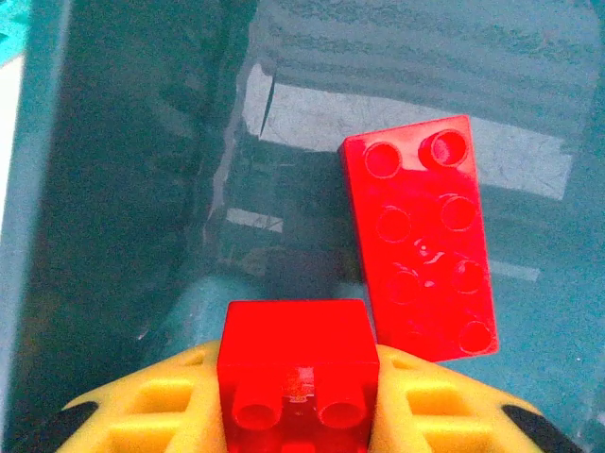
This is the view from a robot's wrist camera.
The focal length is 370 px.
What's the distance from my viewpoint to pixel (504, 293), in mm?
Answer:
118 millimetres.
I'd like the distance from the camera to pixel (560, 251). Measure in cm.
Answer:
11.5 centimetres.
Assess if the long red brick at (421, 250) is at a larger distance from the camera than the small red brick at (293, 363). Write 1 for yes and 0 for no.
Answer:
1
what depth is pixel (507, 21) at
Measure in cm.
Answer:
10.8 centimetres.
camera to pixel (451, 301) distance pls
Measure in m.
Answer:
0.097 metres.
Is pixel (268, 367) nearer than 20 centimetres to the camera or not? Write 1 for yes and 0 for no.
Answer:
1
